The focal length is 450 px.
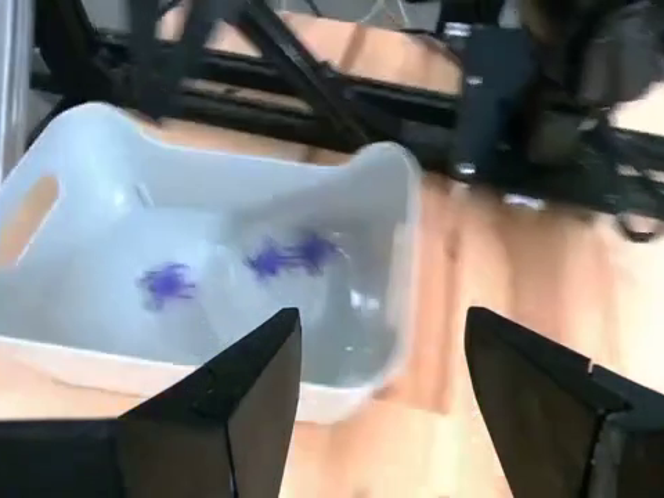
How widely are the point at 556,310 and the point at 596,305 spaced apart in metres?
0.029

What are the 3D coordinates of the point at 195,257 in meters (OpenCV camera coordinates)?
(-0.087, 0.006, 0.289)

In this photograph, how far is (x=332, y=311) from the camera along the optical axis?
27.3 centimetres

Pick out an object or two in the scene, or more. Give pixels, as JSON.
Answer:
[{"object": "clear plastic bin", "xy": [173, 263]}]

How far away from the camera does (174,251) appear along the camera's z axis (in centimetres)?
29.1

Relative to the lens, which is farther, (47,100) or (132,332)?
(47,100)

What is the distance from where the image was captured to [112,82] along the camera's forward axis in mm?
354

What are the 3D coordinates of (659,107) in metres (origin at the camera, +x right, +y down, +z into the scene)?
(0.301, -0.131, 0.398)

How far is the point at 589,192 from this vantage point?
0.303 m

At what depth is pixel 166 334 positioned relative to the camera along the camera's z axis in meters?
0.261

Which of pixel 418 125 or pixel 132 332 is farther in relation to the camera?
pixel 418 125

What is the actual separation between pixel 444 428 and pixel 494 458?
29 mm

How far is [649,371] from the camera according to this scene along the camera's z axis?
25.8cm

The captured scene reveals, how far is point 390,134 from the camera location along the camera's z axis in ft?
1.093

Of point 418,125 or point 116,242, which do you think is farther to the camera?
point 418,125

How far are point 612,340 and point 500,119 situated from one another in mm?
175

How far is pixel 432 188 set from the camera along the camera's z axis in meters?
0.333

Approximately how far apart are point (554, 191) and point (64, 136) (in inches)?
11.96
